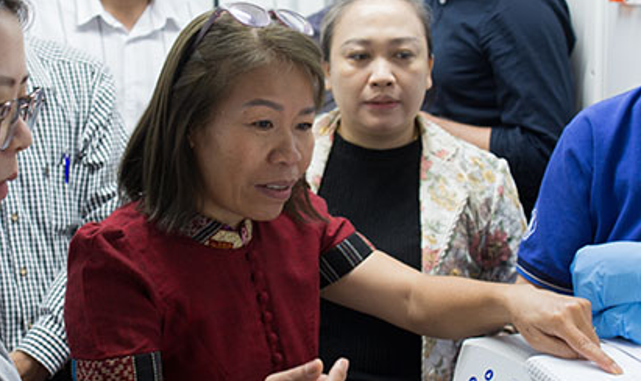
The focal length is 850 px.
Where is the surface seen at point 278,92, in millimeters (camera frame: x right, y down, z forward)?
(-62, -144, 1251)

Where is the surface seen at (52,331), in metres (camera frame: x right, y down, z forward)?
(-0.52, 0.27, 1.62)

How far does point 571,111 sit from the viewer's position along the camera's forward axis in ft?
8.49

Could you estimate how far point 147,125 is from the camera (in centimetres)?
130

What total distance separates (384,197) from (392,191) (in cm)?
2

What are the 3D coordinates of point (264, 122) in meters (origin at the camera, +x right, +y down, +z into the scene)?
(-0.08, -0.10, 1.25)

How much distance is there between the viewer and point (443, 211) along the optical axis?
1758 mm

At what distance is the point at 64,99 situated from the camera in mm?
1811

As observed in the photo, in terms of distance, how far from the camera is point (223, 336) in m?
1.24

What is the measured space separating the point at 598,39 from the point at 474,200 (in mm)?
959

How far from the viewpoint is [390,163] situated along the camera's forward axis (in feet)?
6.05

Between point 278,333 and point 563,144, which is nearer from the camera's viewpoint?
point 278,333

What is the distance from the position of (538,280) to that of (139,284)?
0.77m

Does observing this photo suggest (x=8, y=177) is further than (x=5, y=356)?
No

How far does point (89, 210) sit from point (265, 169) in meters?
0.71

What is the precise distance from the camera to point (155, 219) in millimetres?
1236

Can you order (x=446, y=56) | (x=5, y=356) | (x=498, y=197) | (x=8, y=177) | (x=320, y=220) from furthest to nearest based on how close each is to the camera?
(x=446, y=56) > (x=498, y=197) > (x=320, y=220) > (x=5, y=356) > (x=8, y=177)

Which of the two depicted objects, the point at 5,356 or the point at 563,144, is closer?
the point at 5,356

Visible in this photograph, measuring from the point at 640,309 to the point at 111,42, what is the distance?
1.83 meters

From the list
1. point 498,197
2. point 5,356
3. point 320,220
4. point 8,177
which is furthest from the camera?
point 498,197

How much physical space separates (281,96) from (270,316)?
0.33m

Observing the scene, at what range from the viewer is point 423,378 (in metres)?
1.67

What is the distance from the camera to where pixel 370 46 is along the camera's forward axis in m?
1.85
